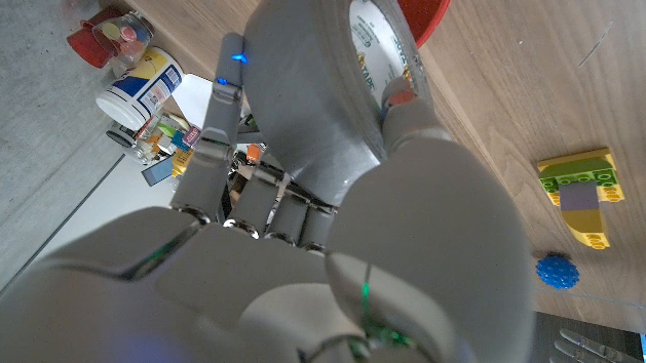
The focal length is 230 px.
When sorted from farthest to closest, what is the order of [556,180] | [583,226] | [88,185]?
[88,185] → [556,180] → [583,226]

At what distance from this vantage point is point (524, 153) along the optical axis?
328 mm

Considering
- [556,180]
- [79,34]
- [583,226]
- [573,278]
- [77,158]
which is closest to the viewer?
[583,226]

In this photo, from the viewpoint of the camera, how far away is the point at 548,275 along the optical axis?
0.470 metres

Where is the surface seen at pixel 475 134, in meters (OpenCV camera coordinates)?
(0.219, -0.062, 0.334)

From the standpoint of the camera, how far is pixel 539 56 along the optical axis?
23.6 centimetres

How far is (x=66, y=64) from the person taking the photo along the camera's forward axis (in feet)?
2.091

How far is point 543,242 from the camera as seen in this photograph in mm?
472

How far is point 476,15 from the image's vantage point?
230 mm

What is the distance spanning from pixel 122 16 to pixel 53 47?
0.667 feet

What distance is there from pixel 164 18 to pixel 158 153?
1.050 metres

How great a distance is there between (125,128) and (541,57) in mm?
1027

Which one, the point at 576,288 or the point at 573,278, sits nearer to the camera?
the point at 573,278

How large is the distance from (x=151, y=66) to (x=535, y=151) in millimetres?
859

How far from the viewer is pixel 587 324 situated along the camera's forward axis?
0.708m

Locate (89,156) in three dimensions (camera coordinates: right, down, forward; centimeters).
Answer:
(-121.0, -12.0, 115.8)

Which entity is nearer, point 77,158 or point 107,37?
point 107,37

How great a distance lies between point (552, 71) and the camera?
0.242 metres

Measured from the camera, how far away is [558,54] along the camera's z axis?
0.753ft

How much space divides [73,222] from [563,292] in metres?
2.386

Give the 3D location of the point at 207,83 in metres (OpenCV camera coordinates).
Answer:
(-0.351, -0.275, 0.692)

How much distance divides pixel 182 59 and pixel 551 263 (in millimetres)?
1010
